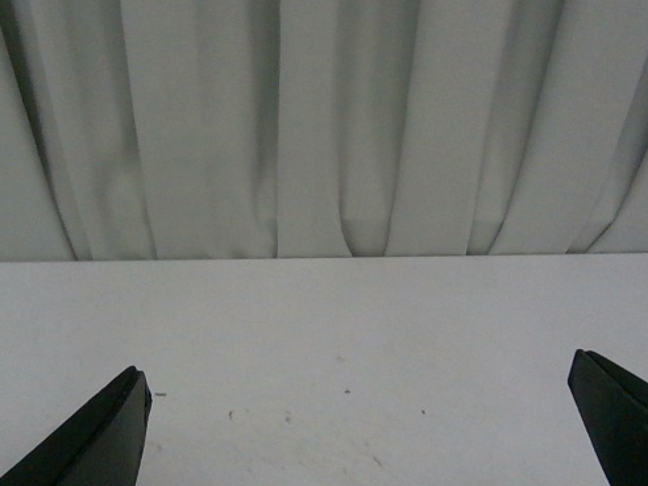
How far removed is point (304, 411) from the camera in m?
0.426

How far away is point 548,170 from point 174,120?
0.359 m

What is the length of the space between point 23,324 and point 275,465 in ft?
1.017

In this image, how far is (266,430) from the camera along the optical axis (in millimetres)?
408

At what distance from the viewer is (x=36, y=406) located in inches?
16.60

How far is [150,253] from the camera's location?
1.860ft

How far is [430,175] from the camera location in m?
0.517

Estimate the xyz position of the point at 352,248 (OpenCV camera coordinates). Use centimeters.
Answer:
(3.1, 0.6, 58.8)

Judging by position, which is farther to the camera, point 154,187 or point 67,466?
point 154,187

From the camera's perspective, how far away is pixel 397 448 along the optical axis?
39.7cm

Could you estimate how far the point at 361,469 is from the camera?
37.9 centimetres

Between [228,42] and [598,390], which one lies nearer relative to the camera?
[598,390]

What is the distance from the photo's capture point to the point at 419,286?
1.928 feet

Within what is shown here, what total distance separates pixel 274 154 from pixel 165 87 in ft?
0.394

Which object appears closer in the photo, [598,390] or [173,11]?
[598,390]

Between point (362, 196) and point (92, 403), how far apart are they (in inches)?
18.69

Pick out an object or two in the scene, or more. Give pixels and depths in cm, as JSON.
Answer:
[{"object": "white table", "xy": [306, 364], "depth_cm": 47.6}]

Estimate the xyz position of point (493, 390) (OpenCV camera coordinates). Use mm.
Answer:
(145, 127, 454)
